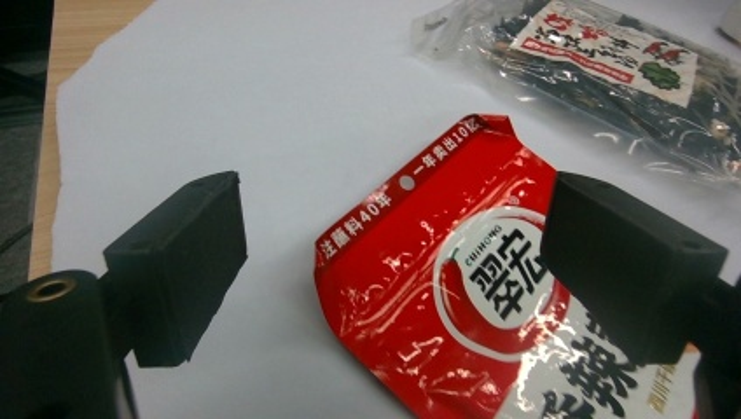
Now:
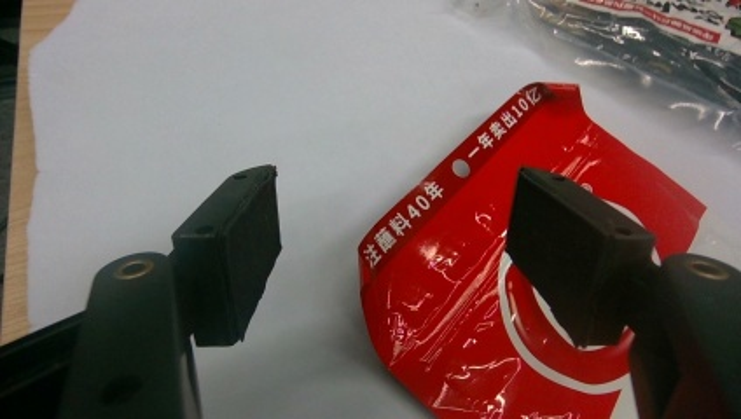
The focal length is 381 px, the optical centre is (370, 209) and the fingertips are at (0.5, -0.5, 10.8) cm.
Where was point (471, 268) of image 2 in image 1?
[413, 263]
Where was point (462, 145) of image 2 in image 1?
[409, 164]
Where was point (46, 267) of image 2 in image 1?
[66, 260]
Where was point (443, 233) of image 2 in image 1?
[389, 234]
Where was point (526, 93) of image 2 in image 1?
[466, 122]
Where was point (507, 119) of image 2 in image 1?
[449, 144]
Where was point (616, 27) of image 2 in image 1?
[547, 69]
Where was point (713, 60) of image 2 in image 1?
[626, 97]
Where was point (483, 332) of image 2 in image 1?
[418, 312]
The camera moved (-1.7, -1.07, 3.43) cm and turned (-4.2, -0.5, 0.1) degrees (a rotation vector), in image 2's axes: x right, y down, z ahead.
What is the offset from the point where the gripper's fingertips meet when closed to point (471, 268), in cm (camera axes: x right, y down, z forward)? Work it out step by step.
In image 1: (413, 263)
Lens distortion: small
With the camera's turn undone = (413, 263) rotated by (4.2, 0.5, -0.1) degrees = (416, 235)
Disparity in x = 416 - 471 = -55 px
Pixels from centre = 416 - 370 = 46 px
Depth = (focal length · move right - pixels from centre · move ahead) / disparity = (381 · (-1.7) - 46 · 3.43) / (-55) = (-647.7 - 157.78) / (-55) = -805.48 / (-55) = 14.6 cm
Right of the camera = (x - centre x) · depth / focal length = (471 - 370) · 14.6 / 381 = 3.9 cm
Down from the camera = (y - centre y) · depth / focal length = (268 - 209) · 14.6 / 381 = 2.3 cm
Offset = (right, down, depth) - fingertips = (3.9, 2.3, 14.6) - (0.5, -0.5, 10.8) = (3.4, 2.8, 3.8) cm
Would the fingertips close on that exact spot? no
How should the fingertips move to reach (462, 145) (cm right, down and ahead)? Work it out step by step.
In image 1: (409, 164)
Lens distortion: small
With the camera's turn undone = (409, 164) rotated by (4.2, 0.5, -0.1) degrees = (413, 135)
Disparity in x = 413 - 462 = -49 px
Pixels from centre = 413 - 370 = 43 px
Depth = (focal length · move right - pixels from centre · move ahead) / disparity = (381 · (-1.7) - 43 · 3.43) / (-49) = (-647.7 - 147.49) / (-49) = -795.19 / (-49) = 16.2 cm
Right of the camera = (x - centre x) · depth / focal length = (462 - 370) · 16.2 / 381 = 3.9 cm
Down from the camera = (y - centre y) · depth / focal length = (145 - 209) · 16.2 / 381 = -2.7 cm
Offset = (right, down, depth) - fingertips = (3.9, -2.7, 16.2) - (0.5, -0.5, 10.8) = (3.4, -2.2, 5.4) cm
Would the fingertips close on that exact spot? no
